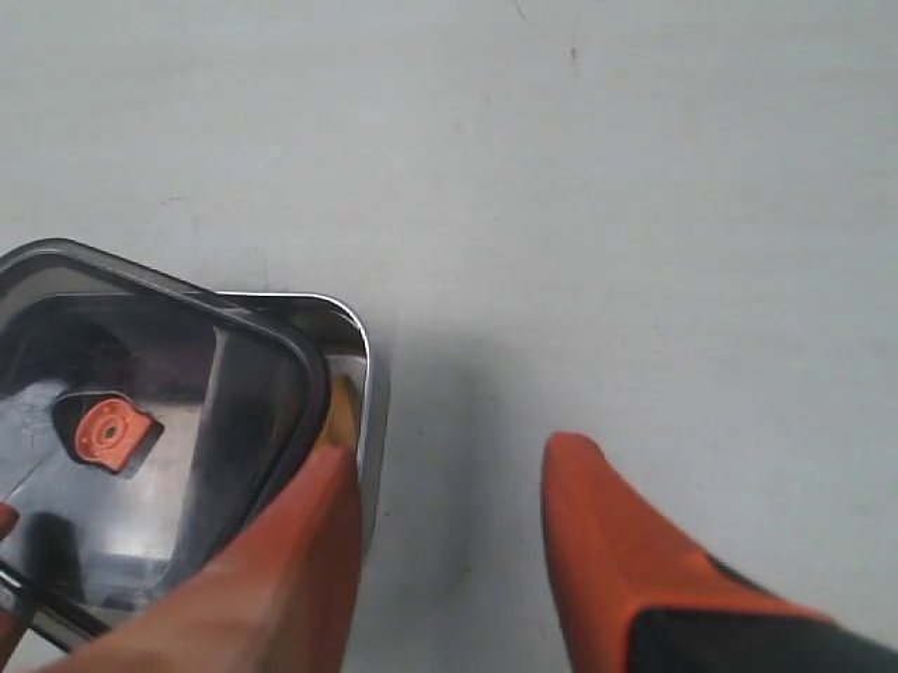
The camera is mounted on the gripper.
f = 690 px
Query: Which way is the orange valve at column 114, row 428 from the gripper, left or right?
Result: left
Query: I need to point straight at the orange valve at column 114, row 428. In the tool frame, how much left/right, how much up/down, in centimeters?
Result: 15.7 centimeters to the left / 9.5 centimeters down
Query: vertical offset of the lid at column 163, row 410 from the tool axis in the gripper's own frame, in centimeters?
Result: 8.6 centimeters down
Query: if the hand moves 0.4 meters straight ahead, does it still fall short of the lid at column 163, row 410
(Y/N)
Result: N
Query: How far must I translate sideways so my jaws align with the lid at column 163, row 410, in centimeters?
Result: 13.3 centimeters to the left
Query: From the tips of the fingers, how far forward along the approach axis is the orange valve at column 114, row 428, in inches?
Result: about 7.5 inches
